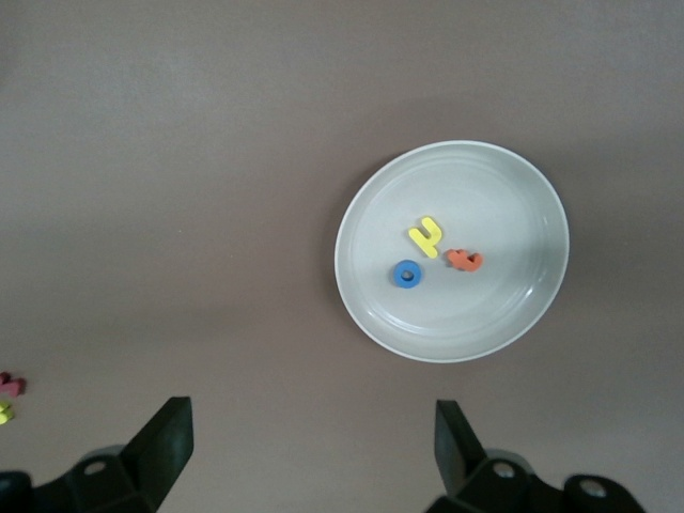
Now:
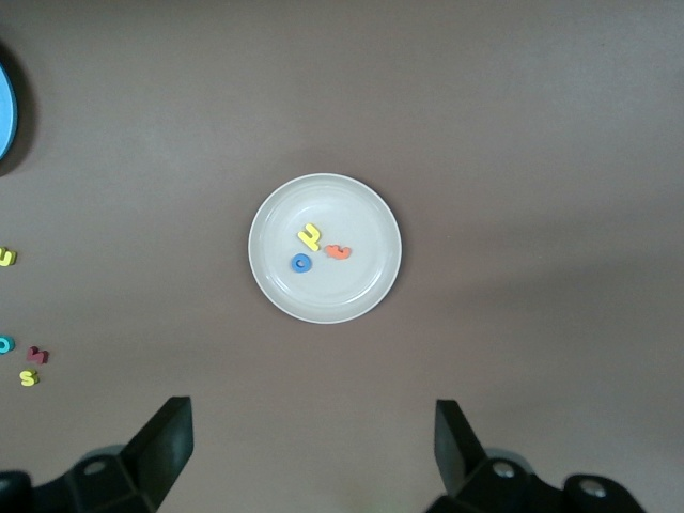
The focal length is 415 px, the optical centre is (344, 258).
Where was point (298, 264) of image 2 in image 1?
[403, 275]
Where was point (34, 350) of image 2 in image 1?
[5, 377]
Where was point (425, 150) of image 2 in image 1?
[622, 110]
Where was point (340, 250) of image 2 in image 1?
[467, 258]
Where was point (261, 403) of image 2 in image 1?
[326, 455]
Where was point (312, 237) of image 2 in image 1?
[430, 238]
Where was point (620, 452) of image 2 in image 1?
out of view
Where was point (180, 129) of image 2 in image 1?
[228, 55]
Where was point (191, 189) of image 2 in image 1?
[243, 154]
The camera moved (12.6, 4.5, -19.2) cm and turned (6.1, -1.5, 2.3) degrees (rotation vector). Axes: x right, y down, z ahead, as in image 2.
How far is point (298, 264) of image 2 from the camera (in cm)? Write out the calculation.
Same point in image 1: (403, 275)
Lens distortion: small
With the camera's turn undone = (403, 275) rotated by (-6.1, 1.5, -2.3) degrees = (416, 317)
Disparity in x = 416 − 298 = 118 px
Pixels from centre = 416 − 344 = 72 px
Depth = (focal length × move right − pixels from centre × move ahead) / disparity = (415 × 12.6 − 72 × (-19.2)) / 118 = (5229 − (-1382.4)) / 118 = 6611.4 / 118 = 56.0 cm
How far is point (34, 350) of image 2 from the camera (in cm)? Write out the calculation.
Same point in image 1: (5, 377)
Lens distortion: small
With the camera's turn undone = (5, 377) rotated by (-6.1, 1.5, -2.3) degrees = (16, 437)
Disparity in y = 437 − 350 = 87 px
Pixels from centre = 437 − 258 = 179 px
Depth = (focal length × move down − pixels from centre × move ahead) / disparity = (415 × 4.5 − 179 × (-19.2)) / 87 = (1867.5 − (-3436.8)) / 87 = 5304.3 / 87 = 61.0 cm
